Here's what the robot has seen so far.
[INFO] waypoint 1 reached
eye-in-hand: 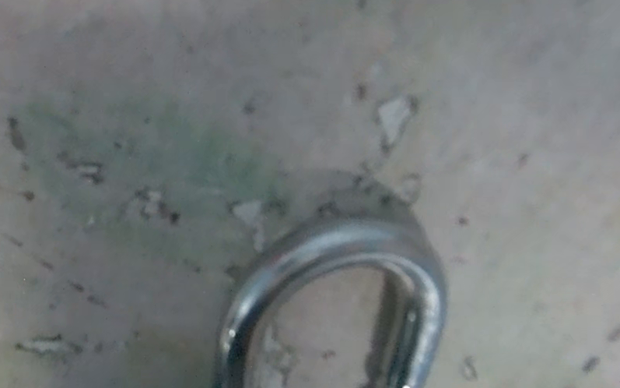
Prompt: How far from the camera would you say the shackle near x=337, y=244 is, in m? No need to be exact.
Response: Roughly 0.07 m from the viewpoint.

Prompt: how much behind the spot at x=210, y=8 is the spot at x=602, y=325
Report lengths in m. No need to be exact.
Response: About 0.04 m.

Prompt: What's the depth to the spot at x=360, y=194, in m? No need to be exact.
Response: I'd estimate 0.07 m.

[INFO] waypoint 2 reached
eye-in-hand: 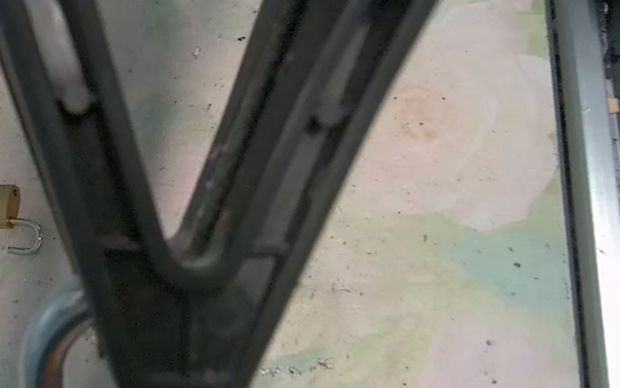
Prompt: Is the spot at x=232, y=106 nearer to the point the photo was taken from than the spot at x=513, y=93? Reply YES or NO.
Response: YES

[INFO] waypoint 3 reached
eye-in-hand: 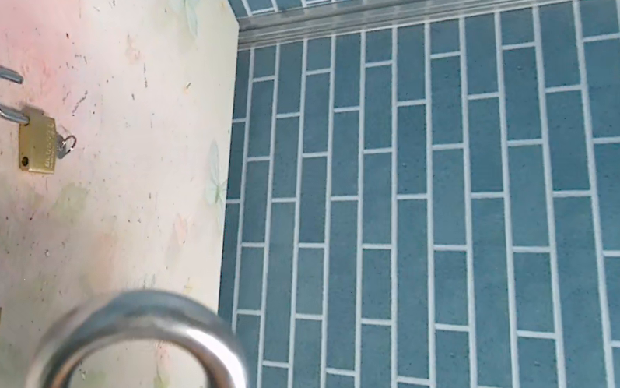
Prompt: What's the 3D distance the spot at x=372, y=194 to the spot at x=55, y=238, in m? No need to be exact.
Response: roughly 0.51 m

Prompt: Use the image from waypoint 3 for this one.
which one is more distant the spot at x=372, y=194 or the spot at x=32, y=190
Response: That would be the spot at x=372, y=194.

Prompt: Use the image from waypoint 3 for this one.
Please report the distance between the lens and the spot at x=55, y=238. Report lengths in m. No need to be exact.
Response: Somewhere near 0.33 m.

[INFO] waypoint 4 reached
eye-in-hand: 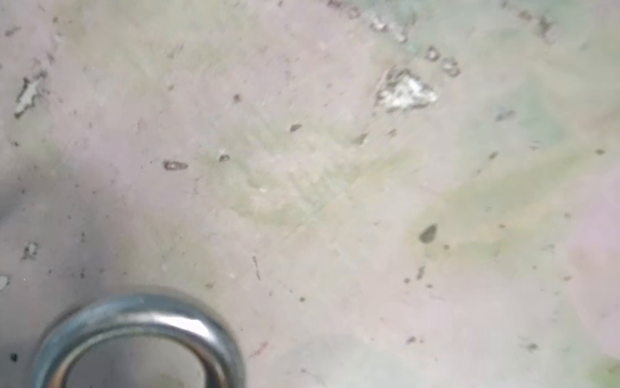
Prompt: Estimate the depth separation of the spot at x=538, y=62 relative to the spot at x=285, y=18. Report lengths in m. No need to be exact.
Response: by 0.02 m

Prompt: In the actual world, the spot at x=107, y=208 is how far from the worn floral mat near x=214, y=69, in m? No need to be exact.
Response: My estimate is 0.03 m.

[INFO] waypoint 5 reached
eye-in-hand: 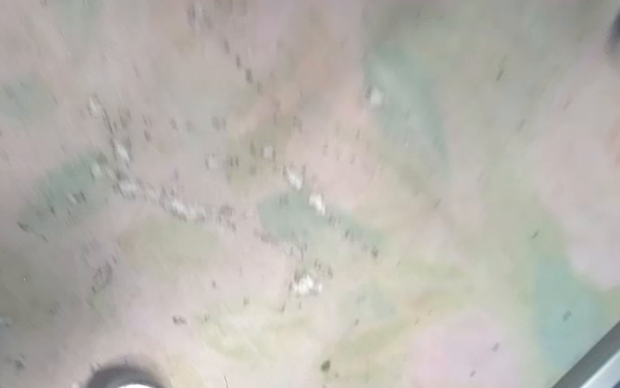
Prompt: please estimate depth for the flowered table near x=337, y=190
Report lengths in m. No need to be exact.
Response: 0.20 m.

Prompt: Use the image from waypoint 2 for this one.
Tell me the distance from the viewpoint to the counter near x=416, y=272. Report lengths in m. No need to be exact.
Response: The camera is 0.23 m from the counter near x=416, y=272.

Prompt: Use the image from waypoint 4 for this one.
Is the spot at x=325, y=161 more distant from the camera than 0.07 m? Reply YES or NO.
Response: YES

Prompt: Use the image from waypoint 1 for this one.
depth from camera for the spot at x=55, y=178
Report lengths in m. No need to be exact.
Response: It's roughly 0.06 m from the lens.

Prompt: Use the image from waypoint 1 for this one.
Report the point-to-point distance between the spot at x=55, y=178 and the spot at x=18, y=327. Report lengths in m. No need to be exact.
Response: Estimated: 0.02 m.

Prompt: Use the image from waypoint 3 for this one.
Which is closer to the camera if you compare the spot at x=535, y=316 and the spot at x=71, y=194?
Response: The spot at x=71, y=194 is in front.

